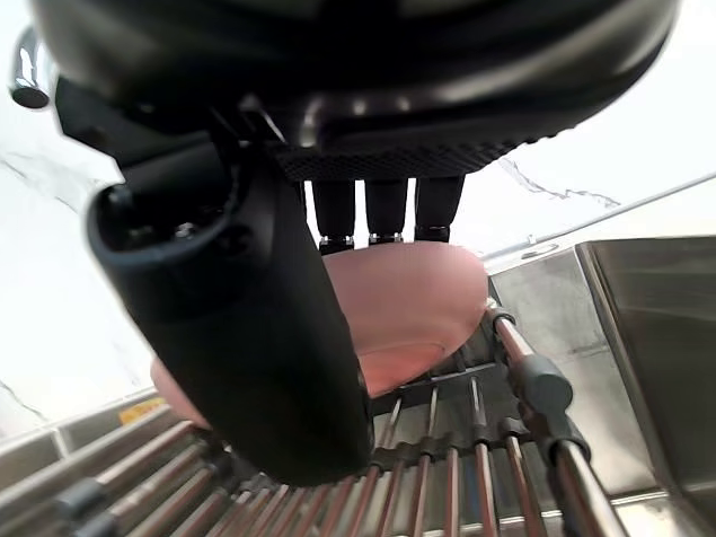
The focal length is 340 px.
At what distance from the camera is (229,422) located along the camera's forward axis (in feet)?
0.217

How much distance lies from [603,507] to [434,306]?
0.217 feet

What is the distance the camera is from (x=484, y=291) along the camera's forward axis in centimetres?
13.0

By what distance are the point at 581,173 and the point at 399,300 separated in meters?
0.363

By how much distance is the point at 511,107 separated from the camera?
2.01 inches

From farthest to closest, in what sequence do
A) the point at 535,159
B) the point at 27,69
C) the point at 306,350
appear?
the point at 535,159 > the point at 27,69 > the point at 306,350

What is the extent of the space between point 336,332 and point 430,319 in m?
0.056

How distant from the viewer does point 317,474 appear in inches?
3.26

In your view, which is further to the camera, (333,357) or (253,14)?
(333,357)

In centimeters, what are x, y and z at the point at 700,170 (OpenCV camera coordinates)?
(34.8, -9.9, 33.5)

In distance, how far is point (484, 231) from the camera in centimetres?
40.0

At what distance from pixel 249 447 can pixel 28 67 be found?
323 mm

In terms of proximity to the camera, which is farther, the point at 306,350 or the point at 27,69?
the point at 27,69

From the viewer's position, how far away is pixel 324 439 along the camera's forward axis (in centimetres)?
7.5

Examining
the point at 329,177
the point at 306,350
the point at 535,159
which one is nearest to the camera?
the point at 306,350

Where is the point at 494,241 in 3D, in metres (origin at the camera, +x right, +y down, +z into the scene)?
(0.159, -0.031, 0.395)

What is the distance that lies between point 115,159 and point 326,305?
0.041m

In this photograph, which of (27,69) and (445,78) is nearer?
(445,78)

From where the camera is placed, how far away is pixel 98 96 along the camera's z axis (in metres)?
0.047

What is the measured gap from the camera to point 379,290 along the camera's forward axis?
0.356ft

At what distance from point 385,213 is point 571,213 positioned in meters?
0.337

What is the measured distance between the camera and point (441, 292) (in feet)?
0.385

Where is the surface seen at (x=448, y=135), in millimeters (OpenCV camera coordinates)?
(16, -23, 60)
